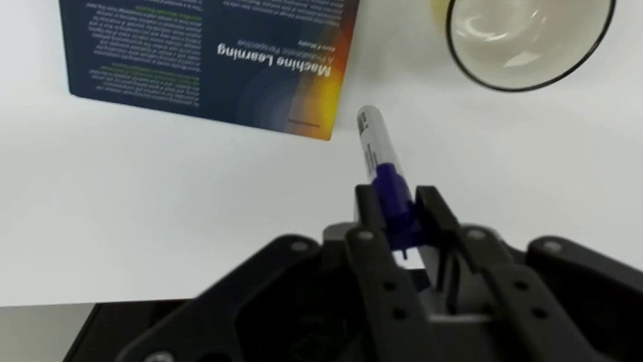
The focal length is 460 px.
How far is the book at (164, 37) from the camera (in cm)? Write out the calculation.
Real size ≈ 20.8 cm
Endpoints: (64, 37), (351, 37)
Apparent size = 351 - 64 = 287 px
Depth = focal length * real size / apparent size = 460 * 20.8 / 287 = 33.3 cm
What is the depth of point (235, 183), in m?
0.437
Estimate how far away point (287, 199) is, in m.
0.444
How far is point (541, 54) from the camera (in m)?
0.310
